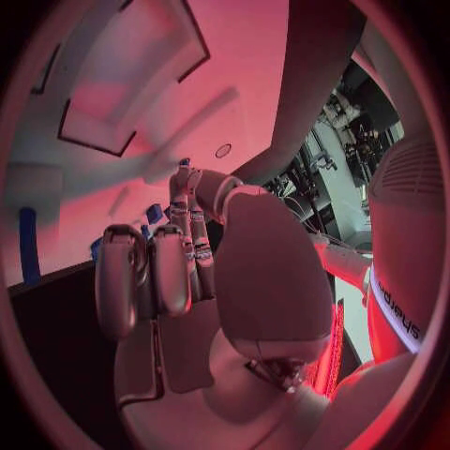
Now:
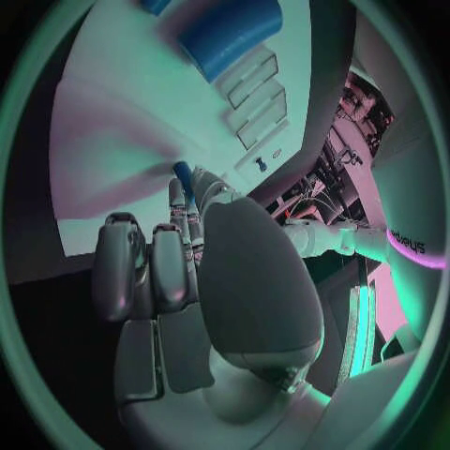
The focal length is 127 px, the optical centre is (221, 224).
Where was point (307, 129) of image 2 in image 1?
[280, 119]
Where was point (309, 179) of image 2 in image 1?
[281, 179]
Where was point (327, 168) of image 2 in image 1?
[301, 169]
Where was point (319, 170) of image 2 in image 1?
[292, 171]
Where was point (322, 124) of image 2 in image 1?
[305, 117]
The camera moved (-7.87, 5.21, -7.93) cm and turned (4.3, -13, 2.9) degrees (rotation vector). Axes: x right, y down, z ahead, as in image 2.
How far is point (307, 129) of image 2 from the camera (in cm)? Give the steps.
In image 1: (280, 119)
Lens distortion: too large to triangulate
Depth by eye ≈ 21.9 cm
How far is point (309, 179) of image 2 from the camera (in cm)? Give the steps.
In image 1: (281, 179)
Lens distortion: too large to triangulate
Depth by eye ≈ 112.5 cm
